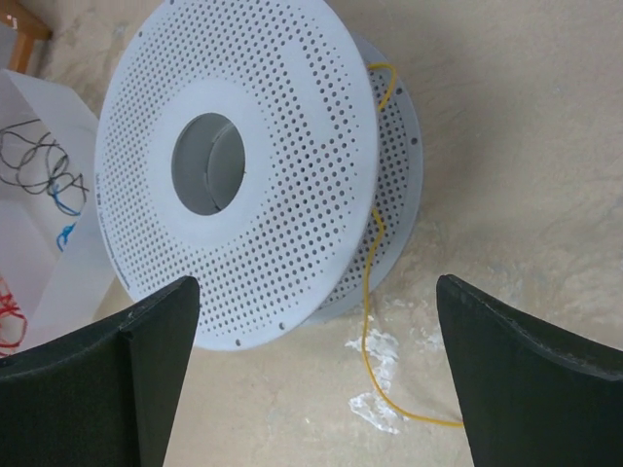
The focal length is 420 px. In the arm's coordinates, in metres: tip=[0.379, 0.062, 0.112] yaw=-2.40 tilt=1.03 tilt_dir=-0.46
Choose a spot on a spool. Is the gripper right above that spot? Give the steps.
Spool: pixel (251, 155)
Going straight down, the gripper lands at: (413, 271)
Gap right in the image ≈ -0.058 m
Gap up in the image ≈ 0.058 m
Image right, in the arm's axes = (cos(yaw), sin(yaw)) = (cos(-2.40), sin(-2.40)) = (-0.737, -0.675)
Image up, in the arm's axes = (-sin(yaw), cos(yaw)) = (0.675, -0.737)
Move = gap right × image right + gap up × image up = -0.058 × (-0.737, -0.675) + 0.058 × (0.675, -0.737) = (0.082, -0.004) m
New position = tip + move = (0.379, 0.062) + (0.082, -0.004) = (0.461, 0.058) m
Length of the move = √(0.082² + (-0.004)²) = 0.082 m
Lined up (within 0.02 m)? 0.082 ≥ 0.02, so no
